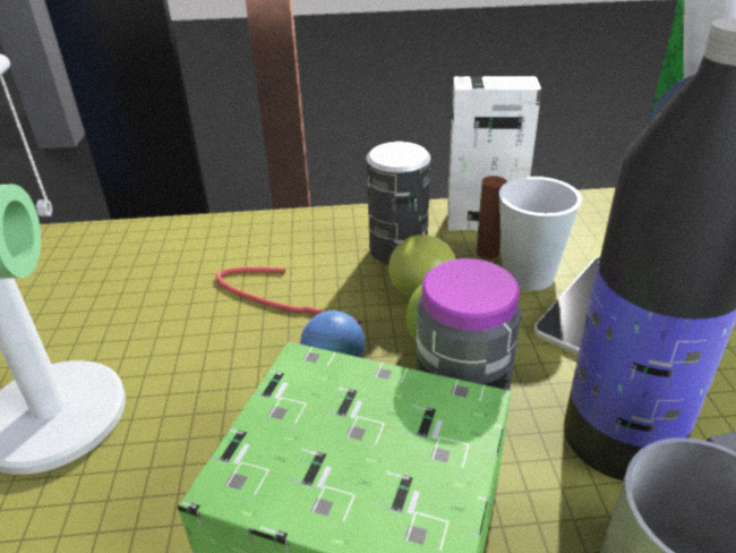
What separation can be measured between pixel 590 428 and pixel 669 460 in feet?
0.252

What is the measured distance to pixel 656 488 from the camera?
1.293 feet

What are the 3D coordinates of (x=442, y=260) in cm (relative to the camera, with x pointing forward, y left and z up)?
(59.9, -7.2, 1.6)

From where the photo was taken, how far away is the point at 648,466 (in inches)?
14.79

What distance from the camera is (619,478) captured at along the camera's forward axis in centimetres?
45.6

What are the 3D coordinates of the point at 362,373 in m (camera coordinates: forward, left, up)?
(0.428, 0.003, -0.066)

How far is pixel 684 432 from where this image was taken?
431mm

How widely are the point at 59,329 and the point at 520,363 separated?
0.444 meters

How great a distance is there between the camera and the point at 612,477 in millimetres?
459

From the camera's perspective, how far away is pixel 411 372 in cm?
42.8

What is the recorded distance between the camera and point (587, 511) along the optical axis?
438 millimetres

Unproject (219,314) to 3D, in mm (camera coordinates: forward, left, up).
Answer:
(627, 149, -38)

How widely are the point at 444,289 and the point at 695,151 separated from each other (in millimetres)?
175

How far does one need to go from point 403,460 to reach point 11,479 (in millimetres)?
310

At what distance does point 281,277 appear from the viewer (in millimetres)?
676

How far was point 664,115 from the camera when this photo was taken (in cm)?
34.0
